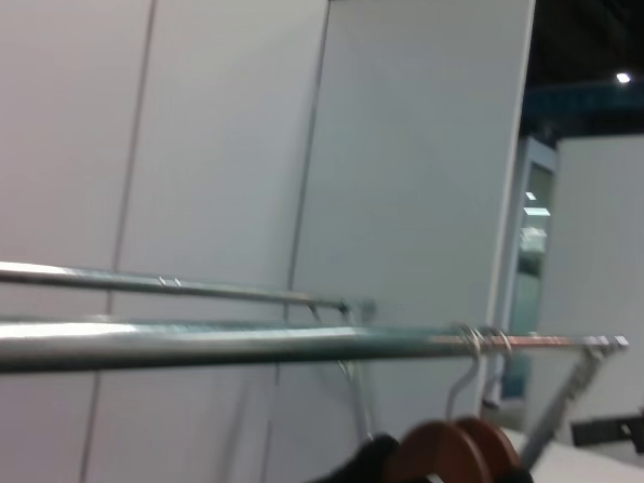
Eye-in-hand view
A straight line from the surface at <158, 456> to the surface at <202, 98> would be 57.8 centimeters long.
The depth of the surface at <158, 456> is 106.1 centimeters.
The camera's distance to the surface at <522, 272> comes out to 570.6 centimeters.
